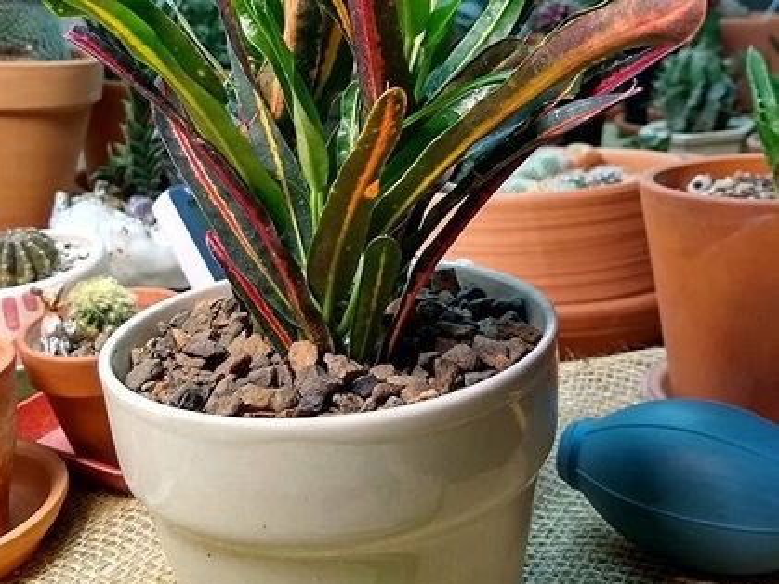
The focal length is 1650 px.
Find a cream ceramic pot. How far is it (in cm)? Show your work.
Location: (346, 536)
Edge pixels: (153, 517), (521, 551)
Size in pixels = √((521 - 153)² + (551 - 517)²) = 370 px
Real size ≈ 10.3 cm
Depth = focal length · real size / size in pixels = 1650 · 10.3 / 370 = 45.9 cm
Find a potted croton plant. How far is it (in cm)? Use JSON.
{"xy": [344, 242], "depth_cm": 46.5}
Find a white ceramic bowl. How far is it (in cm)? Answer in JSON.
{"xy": [8, 298], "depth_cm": 72.3}
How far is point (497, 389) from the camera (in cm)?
45.5
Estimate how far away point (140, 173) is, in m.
0.935
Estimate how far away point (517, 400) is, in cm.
46.2
